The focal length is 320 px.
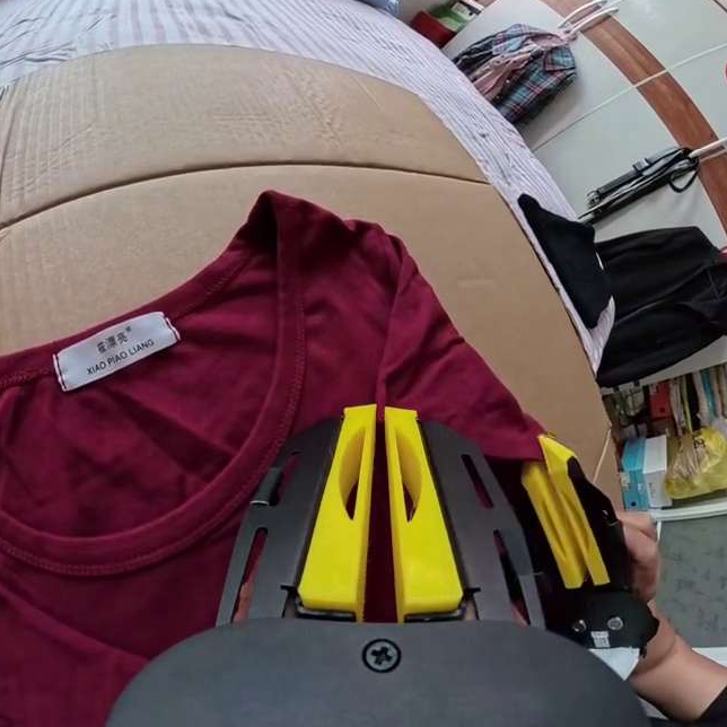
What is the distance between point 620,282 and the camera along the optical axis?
227.9 centimetres

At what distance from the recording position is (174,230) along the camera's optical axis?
32.3cm

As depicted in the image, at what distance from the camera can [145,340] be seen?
25.5 cm

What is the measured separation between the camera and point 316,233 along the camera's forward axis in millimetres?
397

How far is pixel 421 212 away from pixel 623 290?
2.78 m

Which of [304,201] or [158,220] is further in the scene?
[304,201]

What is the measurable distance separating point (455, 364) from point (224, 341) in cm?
29.7

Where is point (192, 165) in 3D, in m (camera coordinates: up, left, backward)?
(0.281, 0.234, -0.366)

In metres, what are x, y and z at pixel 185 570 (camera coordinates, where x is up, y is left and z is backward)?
(-0.172, 0.157, -0.212)

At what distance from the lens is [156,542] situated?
20.6 cm

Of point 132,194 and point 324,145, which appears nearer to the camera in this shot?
point 132,194

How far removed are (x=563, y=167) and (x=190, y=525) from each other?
12.310 ft

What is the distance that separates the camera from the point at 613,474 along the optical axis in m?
0.81

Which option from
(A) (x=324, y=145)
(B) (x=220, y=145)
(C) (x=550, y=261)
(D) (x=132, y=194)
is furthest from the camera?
(C) (x=550, y=261)

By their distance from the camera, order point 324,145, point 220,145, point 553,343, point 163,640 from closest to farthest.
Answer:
point 163,640 → point 220,145 → point 324,145 → point 553,343

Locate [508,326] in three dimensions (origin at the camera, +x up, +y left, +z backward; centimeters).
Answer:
(8.8, -31.5, -65.9)

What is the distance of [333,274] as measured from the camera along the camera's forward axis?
41.7cm

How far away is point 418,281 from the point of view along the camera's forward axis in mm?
466

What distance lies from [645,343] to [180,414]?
333.1 cm

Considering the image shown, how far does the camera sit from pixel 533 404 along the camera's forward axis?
2.034 ft

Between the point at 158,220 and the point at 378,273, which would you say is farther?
the point at 378,273

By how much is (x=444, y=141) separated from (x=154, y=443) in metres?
1.08
